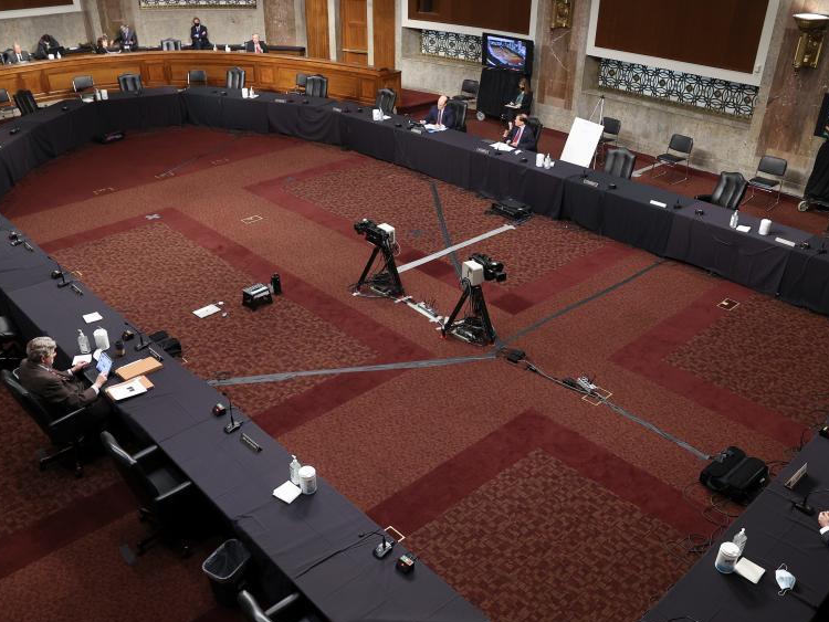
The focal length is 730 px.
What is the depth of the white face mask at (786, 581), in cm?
489.8
